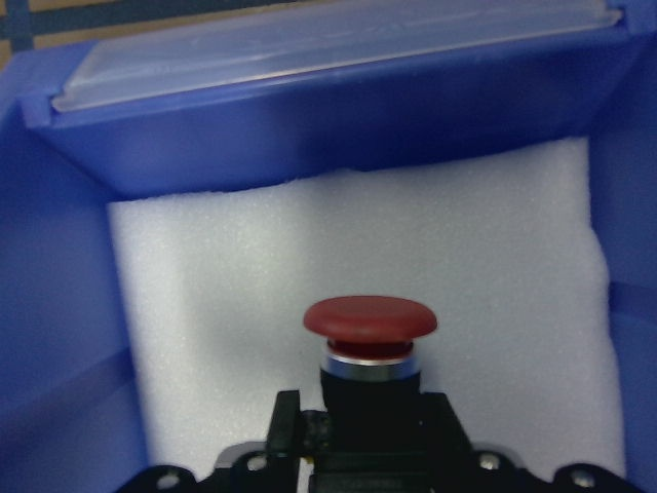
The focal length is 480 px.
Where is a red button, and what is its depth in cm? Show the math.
Position in the image: (347, 318)
Edge pixels: (304, 319), (436, 319)
Size in the image = 436 - 304 = 132 px
True size ≈ 3.9 cm
Depth = focal length · true size / size in the image = 480 · 3.9 / 132 = 14.2 cm
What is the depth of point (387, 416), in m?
0.129
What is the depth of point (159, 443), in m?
0.175
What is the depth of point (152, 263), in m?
0.172
